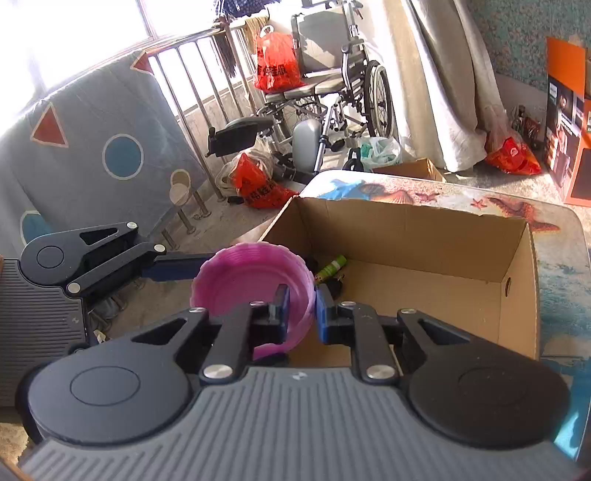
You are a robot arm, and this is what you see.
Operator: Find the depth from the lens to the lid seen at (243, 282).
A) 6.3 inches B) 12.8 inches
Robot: A
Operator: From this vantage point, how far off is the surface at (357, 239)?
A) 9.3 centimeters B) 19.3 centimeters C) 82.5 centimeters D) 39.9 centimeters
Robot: D
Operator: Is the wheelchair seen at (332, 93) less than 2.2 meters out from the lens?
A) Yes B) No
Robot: A
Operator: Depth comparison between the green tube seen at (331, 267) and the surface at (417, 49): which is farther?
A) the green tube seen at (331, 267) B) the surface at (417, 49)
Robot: B
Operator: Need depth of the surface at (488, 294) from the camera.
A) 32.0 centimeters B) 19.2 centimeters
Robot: A
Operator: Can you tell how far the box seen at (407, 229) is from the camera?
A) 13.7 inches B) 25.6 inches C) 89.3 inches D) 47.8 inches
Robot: A
